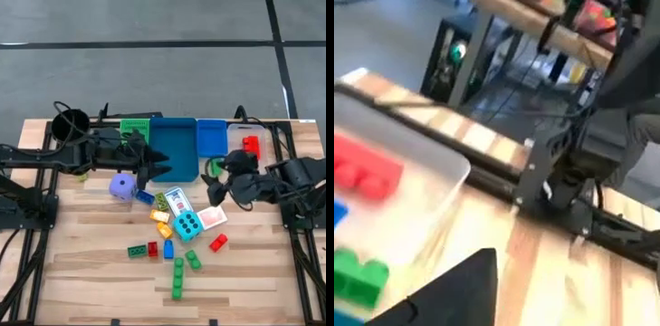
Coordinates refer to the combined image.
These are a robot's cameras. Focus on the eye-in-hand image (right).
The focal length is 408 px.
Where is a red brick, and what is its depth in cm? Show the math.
Position in the image: (354, 167)
Edge pixels: (345, 191), (365, 145)
Size in pixels = √((365 - 345)² + (191 - 145)²) = 50 px
Real size ≈ 6.4 cm
Distance from the camera = focal length · real size / size in pixels = 408 · 6.4 / 50 = 52.2 cm
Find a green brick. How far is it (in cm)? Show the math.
Position in the image: (349, 275)
Edge pixels: (340, 298), (356, 255)
Size in pixels = √((356 - 340)² + (298 - 255)²) = 46 px
Real size ≈ 4.2 cm
Distance from the camera = focal length · real size / size in pixels = 408 · 4.2 / 46 = 37.3 cm
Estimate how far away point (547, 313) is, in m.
0.478
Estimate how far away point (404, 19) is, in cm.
352.5
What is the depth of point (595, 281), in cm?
56.1
